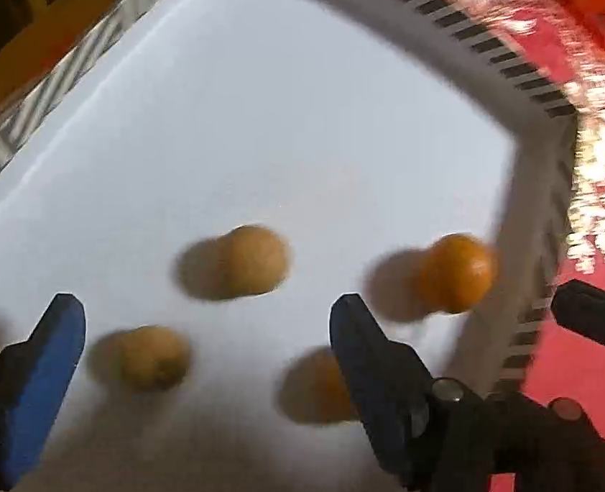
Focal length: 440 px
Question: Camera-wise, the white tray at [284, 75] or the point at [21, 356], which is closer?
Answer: The point at [21, 356]

